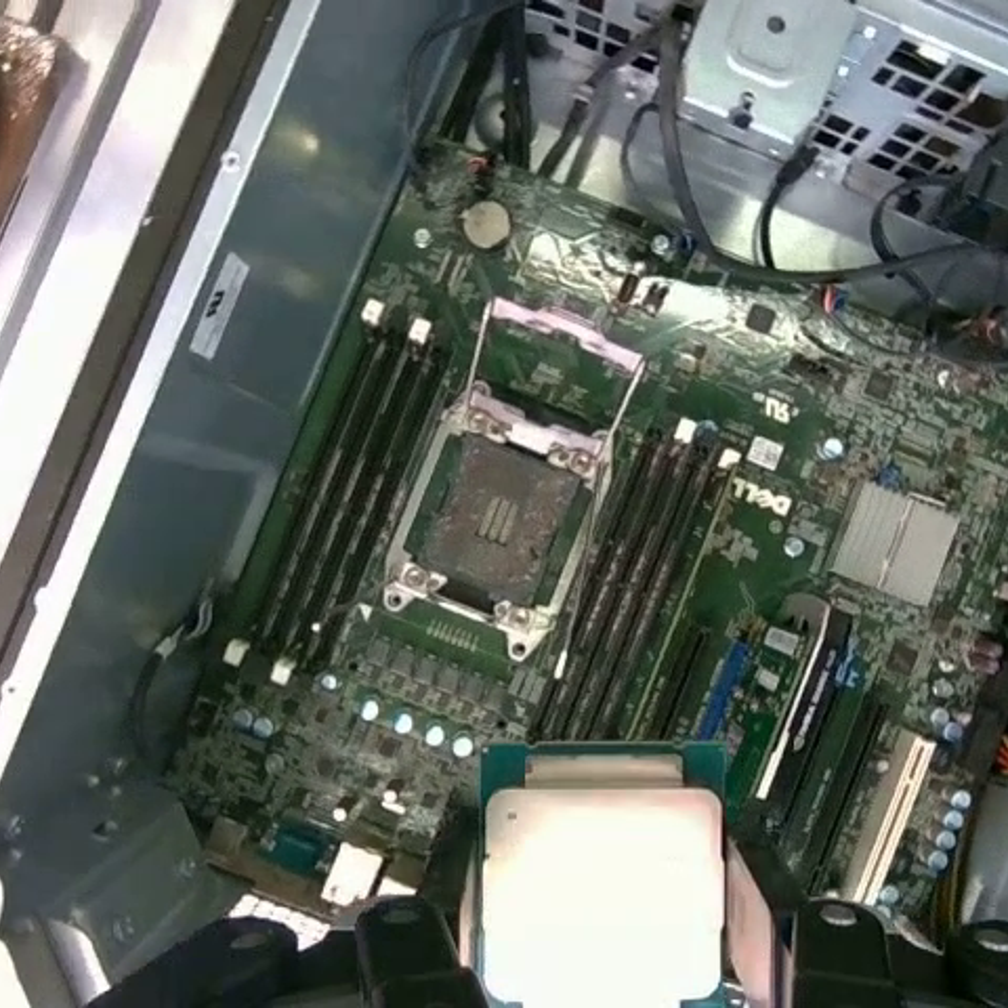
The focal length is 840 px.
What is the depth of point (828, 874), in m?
0.349
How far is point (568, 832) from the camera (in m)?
0.146
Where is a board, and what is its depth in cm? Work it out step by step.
Pixel: (771, 519)
Edge pixels: (282, 482), (956, 765)
Apparent size = √((956 − 282)² + (765 − 482)²) = 731 px
True size ≈ 30.9 cm
Depth = focal length × true size ÷ apparent size = 840 × 30.9 ÷ 731 = 35.5 cm
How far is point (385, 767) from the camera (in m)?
0.348
